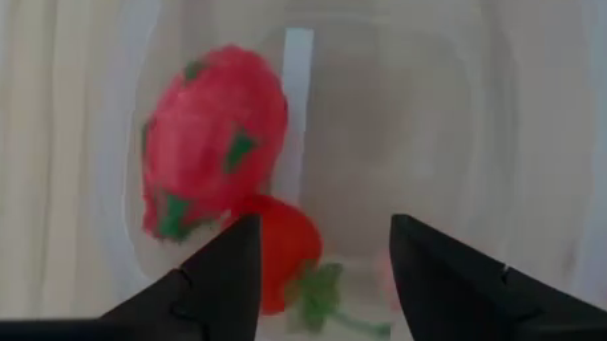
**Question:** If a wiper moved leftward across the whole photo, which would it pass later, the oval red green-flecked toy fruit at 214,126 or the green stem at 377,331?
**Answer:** the oval red green-flecked toy fruit

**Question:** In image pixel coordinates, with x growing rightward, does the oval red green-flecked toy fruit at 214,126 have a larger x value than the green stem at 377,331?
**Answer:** no

